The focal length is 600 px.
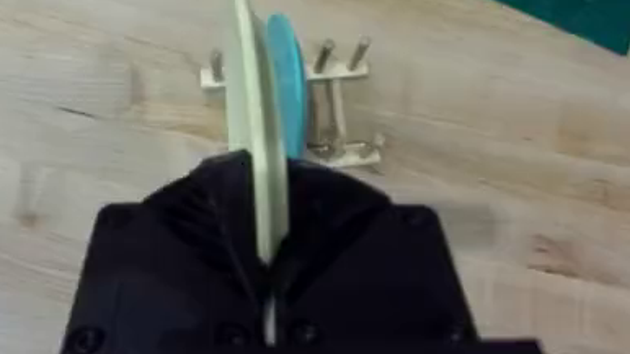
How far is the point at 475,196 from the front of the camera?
1.520 ft

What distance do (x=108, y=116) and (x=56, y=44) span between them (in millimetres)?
71

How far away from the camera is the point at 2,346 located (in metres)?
0.41

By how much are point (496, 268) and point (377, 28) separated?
202 millimetres

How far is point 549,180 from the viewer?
1.548ft

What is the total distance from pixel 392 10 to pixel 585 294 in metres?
0.26

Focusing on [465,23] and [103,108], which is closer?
[103,108]

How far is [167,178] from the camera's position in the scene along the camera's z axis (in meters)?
0.43

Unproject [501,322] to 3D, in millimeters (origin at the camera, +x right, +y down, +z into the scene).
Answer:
(133, 103, 454)

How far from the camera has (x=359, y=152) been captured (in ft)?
1.46

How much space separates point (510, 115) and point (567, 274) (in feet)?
0.41

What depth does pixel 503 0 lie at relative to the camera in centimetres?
48.4

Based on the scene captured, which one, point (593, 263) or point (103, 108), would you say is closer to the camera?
point (103, 108)

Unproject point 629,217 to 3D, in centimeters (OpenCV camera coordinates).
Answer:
(23.4, 2.9, 47.6)

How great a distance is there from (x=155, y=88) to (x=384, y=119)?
17.6cm

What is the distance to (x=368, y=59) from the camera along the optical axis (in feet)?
1.53

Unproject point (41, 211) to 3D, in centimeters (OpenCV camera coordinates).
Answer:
(-19.8, 2.5, 42.2)

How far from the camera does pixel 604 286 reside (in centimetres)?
46.7

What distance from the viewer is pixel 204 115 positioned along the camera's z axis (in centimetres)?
44.4

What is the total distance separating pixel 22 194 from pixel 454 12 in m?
0.36
